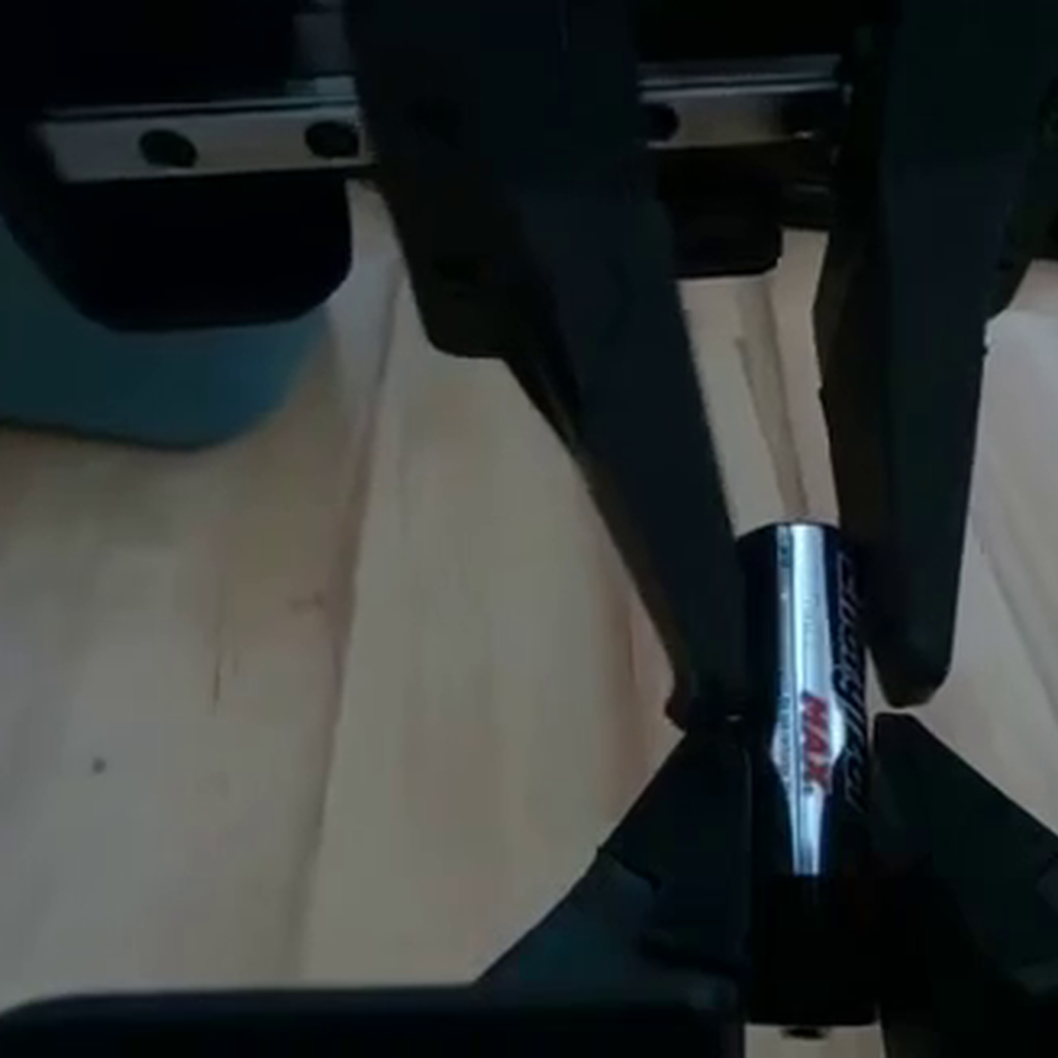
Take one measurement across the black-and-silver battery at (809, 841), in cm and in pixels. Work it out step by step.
Real size ≈ 4.9 cm
Opposite edges: (803, 523), (814, 1026)
Size in pixels = √((814 - 803)² + (1026 - 523)²) = 503 px
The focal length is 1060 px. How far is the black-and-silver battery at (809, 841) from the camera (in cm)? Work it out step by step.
Distance = focal length · real size / size in pixels = 1060 · 4.9 / 503 = 10.3 cm
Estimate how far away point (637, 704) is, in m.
0.29
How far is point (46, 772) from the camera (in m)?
0.24
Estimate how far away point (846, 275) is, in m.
0.13
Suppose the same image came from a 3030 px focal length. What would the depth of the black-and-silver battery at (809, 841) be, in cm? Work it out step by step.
Distance = focal length · real size / size in pixels = 3030 · 4.9 / 503 = 29.5 cm
